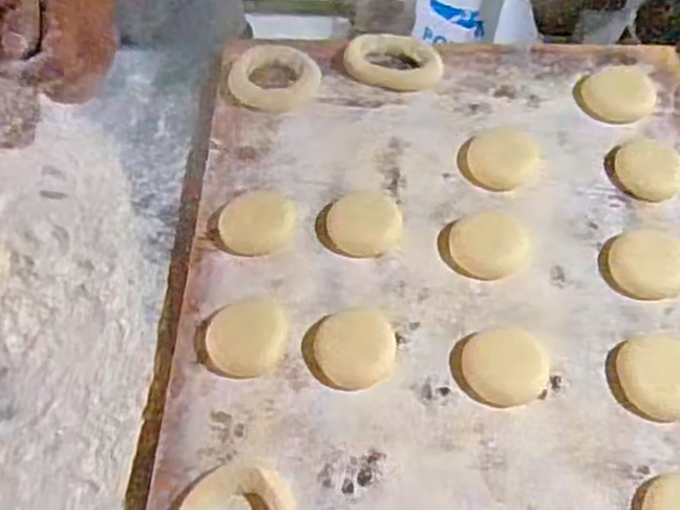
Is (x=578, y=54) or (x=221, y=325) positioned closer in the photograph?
(x=221, y=325)

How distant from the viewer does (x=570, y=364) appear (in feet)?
1.731

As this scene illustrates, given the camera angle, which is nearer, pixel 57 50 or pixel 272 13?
pixel 57 50

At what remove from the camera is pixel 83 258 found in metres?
0.606

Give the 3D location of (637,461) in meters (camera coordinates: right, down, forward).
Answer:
(0.199, 0.138, 0.488)

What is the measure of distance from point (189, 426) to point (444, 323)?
19.4cm

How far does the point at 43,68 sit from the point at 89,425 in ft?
0.827

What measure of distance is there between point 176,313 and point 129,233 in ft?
0.328

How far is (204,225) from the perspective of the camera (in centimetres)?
59.9

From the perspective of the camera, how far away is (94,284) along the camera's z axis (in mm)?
592

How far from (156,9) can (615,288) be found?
1.656 feet

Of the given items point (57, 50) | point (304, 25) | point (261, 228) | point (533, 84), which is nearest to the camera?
point (57, 50)

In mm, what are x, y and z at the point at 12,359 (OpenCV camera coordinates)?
(-241, 77, 559)

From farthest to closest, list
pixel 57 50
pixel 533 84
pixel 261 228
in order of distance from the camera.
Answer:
1. pixel 533 84
2. pixel 261 228
3. pixel 57 50

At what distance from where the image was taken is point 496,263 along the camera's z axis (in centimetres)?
57.2

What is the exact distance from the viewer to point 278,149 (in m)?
0.643

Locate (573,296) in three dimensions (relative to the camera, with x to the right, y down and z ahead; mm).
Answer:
(177, 31, 556)

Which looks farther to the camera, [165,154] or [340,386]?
[165,154]

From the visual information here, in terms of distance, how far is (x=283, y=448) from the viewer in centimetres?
49.6

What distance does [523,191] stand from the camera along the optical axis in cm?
61.0

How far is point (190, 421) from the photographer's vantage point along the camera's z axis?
0.508m

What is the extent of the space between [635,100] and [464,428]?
0.352m

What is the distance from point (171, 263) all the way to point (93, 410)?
0.129 m
